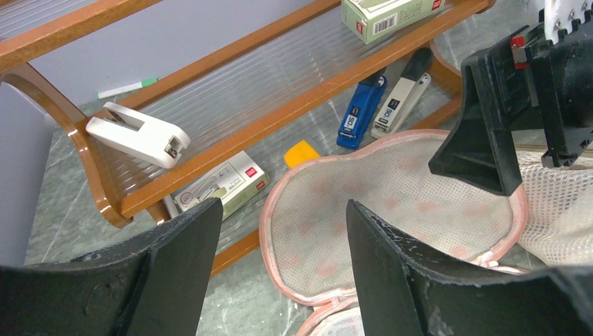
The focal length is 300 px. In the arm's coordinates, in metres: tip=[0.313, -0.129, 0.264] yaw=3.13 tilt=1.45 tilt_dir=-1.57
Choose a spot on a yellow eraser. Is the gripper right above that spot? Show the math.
Yellow eraser: pixel (301, 153)
Where the gripper would land: (312, 294)
Offset right in the image ≈ -0.010 m
Offset up in the image ≈ 0.181 m
Image right, in the arm's axes = (cos(yaw), sin(yaw)) = (cos(3.13), sin(3.13)) = (-1.000, 0.012)
Image up, in the arm's axes = (-sin(yaw), cos(yaw)) = (-0.012, -1.000)
Move = offset right × image right + offset up × image up = -0.010 × (-1.000, 0.012) + 0.181 × (-0.012, -1.000) = (0.008, -0.181) m
Goal = tip + move = (0.313, -0.129) + (0.008, -0.181) = (0.321, -0.310) m
Distance to move = √(0.008² + (-0.181)²) = 0.181 m
Lined up (within 0.02 m)? 0.181 ≥ 0.02, so no
